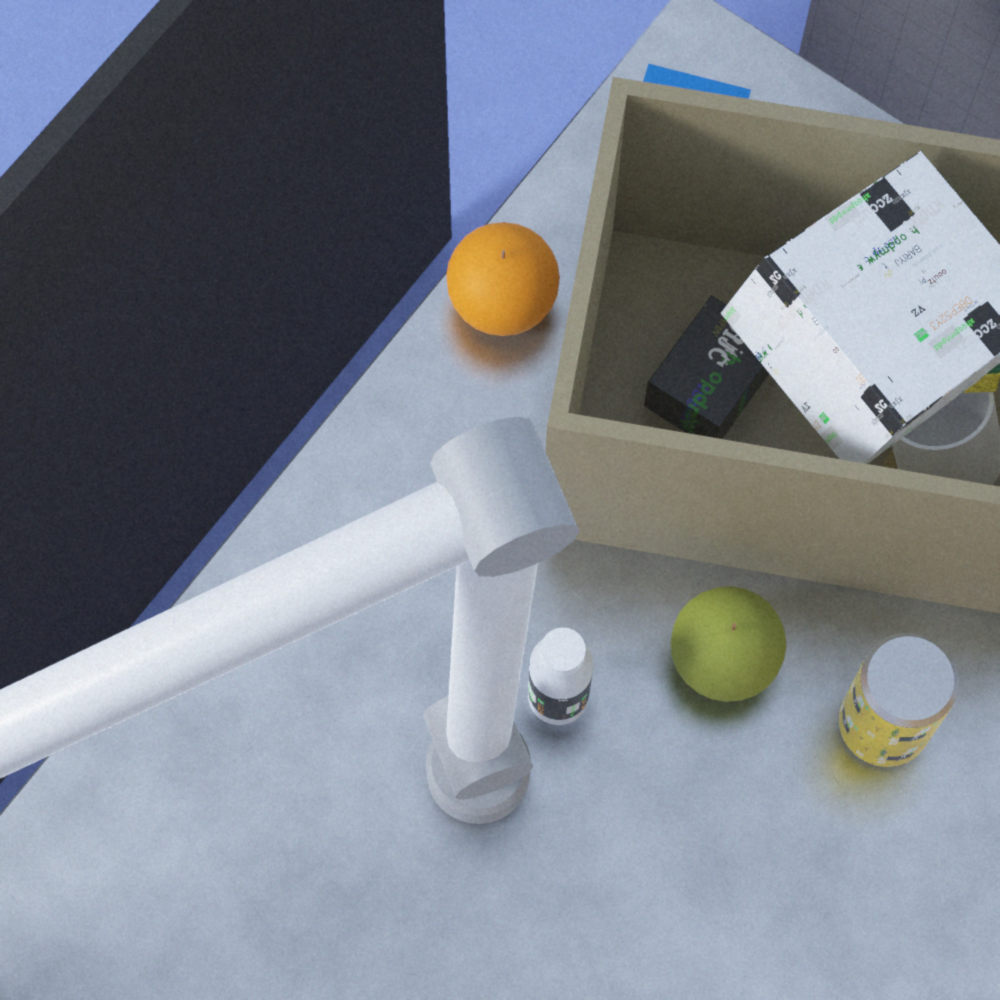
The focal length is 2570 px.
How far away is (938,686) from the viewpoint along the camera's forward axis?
171.9 cm

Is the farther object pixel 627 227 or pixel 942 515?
pixel 627 227

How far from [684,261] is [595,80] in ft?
3.349

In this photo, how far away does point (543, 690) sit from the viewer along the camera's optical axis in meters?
1.760

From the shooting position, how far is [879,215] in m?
1.707

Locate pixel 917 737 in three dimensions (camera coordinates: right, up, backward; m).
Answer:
(0.283, -0.161, -1.744)

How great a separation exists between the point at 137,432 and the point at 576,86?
0.807m

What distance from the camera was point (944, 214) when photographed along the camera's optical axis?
67.72 inches

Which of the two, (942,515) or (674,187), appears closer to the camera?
(942,515)

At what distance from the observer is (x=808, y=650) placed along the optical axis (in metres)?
1.854

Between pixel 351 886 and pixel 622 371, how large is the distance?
433 millimetres

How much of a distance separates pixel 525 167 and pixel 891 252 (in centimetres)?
123.1

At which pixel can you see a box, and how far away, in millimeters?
[705,376], 1867 millimeters

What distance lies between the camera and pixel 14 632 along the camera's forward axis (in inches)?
94.97

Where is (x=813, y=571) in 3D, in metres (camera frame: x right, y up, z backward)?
(0.225, -0.051, -1.851)

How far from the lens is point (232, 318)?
2.404m

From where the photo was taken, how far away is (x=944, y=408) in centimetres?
187.2

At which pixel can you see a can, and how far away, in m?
(898, 699), 1.716 m

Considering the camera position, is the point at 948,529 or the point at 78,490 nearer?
the point at 948,529
